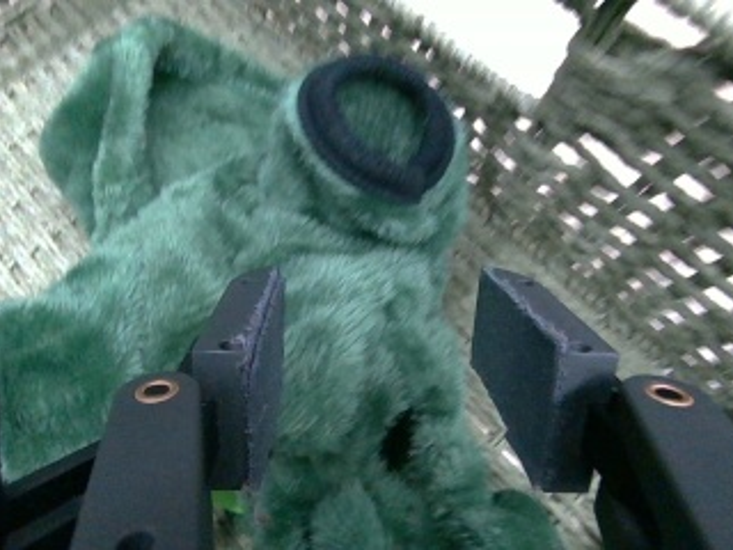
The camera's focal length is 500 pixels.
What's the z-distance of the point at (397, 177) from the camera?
About 13.2 centimeters.

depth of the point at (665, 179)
About 12.1 centimeters.

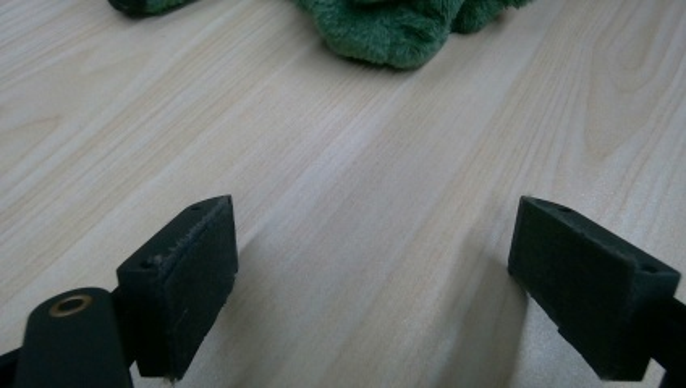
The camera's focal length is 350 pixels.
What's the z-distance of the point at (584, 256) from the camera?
About 6.7 centimeters.

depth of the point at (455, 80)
About 13.9 centimeters.

